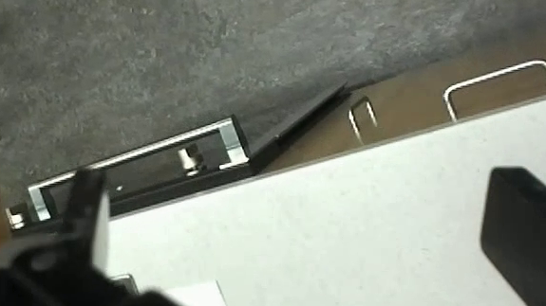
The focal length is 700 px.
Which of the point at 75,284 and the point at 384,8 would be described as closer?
the point at 75,284

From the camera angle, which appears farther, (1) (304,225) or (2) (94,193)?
(1) (304,225)

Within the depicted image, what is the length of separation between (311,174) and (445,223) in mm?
137

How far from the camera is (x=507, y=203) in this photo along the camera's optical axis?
0.524 feet

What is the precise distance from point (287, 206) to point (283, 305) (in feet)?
0.393

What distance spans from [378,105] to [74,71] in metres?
1.052

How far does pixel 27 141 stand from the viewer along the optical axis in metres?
2.006

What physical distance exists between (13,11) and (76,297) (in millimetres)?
1981

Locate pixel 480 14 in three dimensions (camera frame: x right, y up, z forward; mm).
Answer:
(420, 290, 1518)

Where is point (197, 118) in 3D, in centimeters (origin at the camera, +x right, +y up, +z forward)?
(-19.8, 8.9, 179.6)

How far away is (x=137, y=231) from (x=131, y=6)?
1057 mm

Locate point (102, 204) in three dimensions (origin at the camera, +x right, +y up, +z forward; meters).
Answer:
(-0.034, -0.010, 0.137)

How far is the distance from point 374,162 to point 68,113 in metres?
1.381

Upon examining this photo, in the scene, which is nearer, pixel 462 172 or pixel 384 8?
pixel 462 172

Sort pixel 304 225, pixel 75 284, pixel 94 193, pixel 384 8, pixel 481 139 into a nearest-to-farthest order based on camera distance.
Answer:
pixel 75 284 < pixel 94 193 < pixel 481 139 < pixel 304 225 < pixel 384 8

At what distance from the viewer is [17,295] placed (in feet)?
0.352

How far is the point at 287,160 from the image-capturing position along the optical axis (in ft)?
3.208

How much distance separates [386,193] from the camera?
29.00 inches

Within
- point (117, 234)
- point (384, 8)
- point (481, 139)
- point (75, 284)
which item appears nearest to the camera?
point (75, 284)

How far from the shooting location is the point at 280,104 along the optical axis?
1710 mm

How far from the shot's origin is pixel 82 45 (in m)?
1.852

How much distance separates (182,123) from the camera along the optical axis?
5.955ft

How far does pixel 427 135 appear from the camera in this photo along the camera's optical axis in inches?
27.82
